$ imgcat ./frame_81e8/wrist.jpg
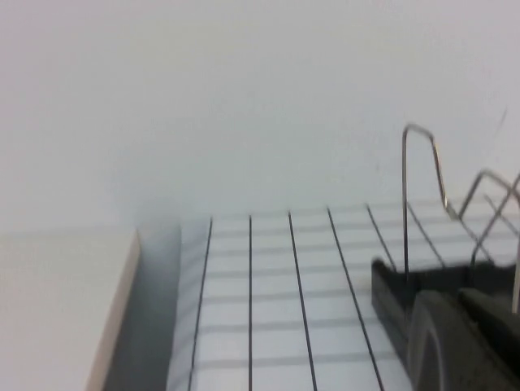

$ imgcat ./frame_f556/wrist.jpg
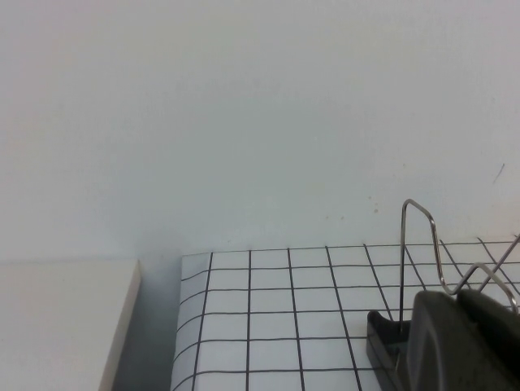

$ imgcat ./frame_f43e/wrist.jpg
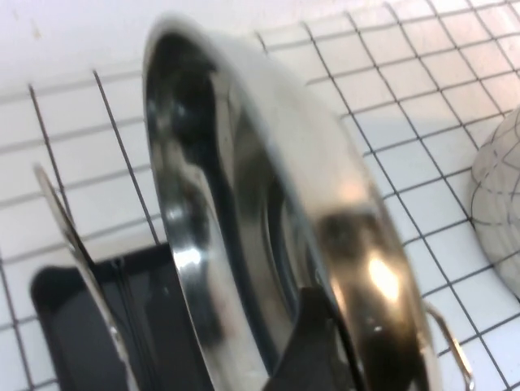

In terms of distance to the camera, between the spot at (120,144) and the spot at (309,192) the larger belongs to the spot at (120,144).
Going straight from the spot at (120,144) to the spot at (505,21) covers 44.9 centimetres.
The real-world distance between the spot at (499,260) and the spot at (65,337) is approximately 31.7 centimetres.
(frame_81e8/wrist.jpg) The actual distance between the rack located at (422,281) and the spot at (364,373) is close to 12.8 centimetres.
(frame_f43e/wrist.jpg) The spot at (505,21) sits 55.4 centimetres from the camera.
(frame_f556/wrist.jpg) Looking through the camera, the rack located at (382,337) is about 43.8 centimetres away.
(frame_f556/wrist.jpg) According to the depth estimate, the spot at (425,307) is 10.2 centimetres from the camera.
